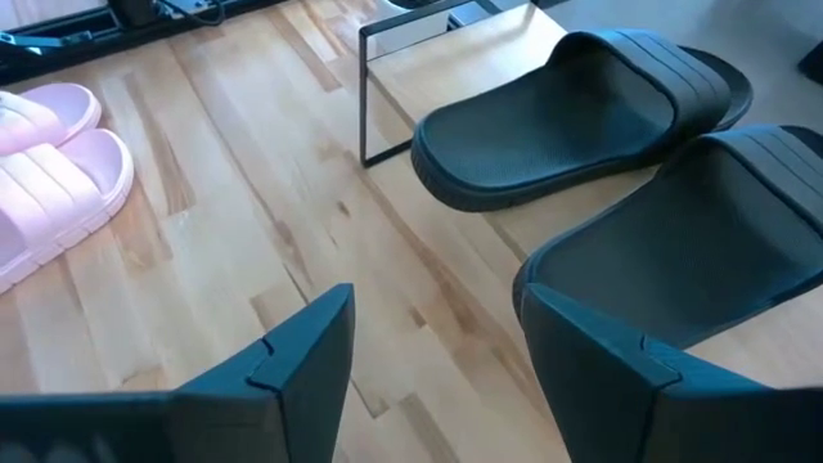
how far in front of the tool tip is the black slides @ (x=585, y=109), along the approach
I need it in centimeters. 23.3cm.
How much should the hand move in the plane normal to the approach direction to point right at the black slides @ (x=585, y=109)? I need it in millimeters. To line the gripper up with the black slides @ (x=585, y=109) in its own frame, it should move 120mm to the right and 31mm up.
